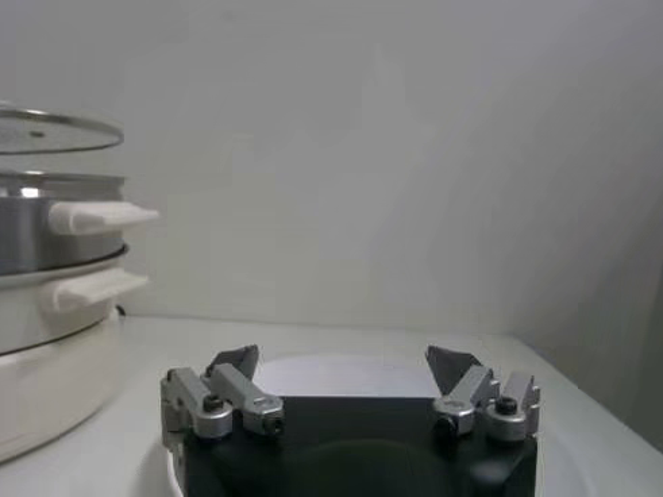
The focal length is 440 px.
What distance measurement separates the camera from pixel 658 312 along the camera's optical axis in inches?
27.59

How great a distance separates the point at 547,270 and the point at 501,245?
3.33 inches

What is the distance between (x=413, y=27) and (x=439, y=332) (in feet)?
1.49

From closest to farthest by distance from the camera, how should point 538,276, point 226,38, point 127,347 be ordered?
point 127,347 → point 226,38 → point 538,276

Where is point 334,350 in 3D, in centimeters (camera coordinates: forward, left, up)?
(61.1, -0.3, -14.1)

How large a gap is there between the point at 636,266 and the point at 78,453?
76.9 cm

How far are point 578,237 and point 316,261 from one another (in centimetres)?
40.2

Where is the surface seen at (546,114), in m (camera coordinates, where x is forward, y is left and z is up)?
(0.645, -0.311, 0.195)

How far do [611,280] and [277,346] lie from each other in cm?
52.4

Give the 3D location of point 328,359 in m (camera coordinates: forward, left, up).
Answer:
(0.501, 0.003, -0.126)

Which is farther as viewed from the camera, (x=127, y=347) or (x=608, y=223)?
(x=608, y=223)

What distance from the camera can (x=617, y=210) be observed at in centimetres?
67.1

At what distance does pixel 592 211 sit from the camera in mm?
671

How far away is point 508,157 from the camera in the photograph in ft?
2.15

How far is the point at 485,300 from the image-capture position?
695 millimetres

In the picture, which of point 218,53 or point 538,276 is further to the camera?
point 538,276

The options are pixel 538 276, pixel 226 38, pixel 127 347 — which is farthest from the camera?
pixel 538 276

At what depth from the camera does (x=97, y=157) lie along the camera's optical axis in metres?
0.65

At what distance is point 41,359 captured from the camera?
1.088ft

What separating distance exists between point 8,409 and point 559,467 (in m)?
0.41

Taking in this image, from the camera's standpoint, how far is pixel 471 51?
628 millimetres

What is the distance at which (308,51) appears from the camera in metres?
0.63

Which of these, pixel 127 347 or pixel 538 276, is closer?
pixel 127 347
